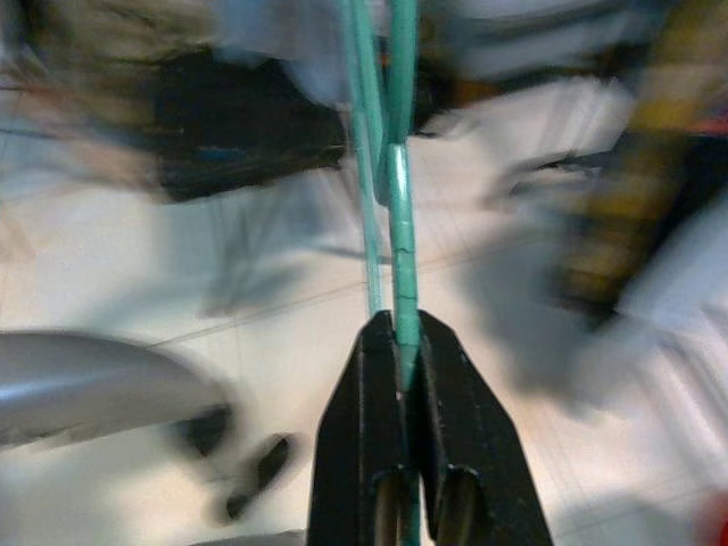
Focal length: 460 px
<question>Distance from the point at (237, 360) to the point at (595, 348)?
Options: 1767 mm | 1148 mm | 746 mm | 2720 mm</question>
<answer>746 mm</answer>
<question>Distance from the point at (248, 506) to the point at (524, 357)?
Options: 379 mm | 941 mm | 1482 mm | 597 mm</question>
<answer>597 mm</answer>
<question>Distance from the point at (578, 355) to the point at (655, 457)?
Options: 139 mm | 214 mm</question>
<answer>214 mm</answer>
<question>Where along the depth axis is the point at (463, 443), counting from the camera?
Options: 213 mm | 67 mm | 145 mm | 99 mm</question>
<answer>67 mm</answer>
